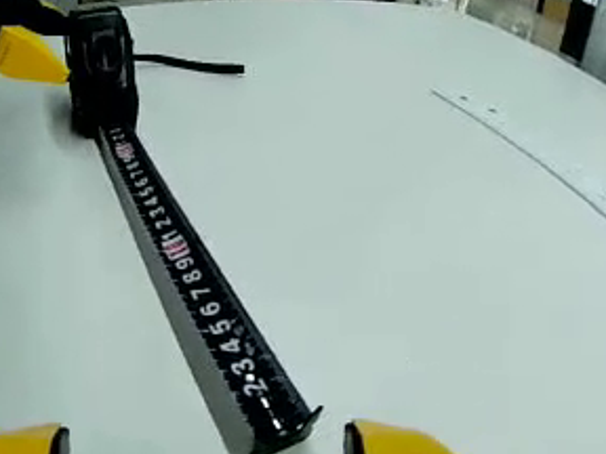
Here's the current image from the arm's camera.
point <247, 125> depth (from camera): 12.6 in
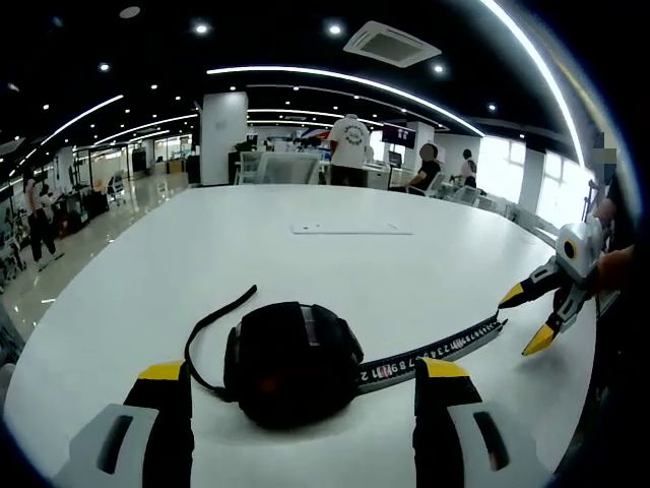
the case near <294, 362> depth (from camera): 3.8 in
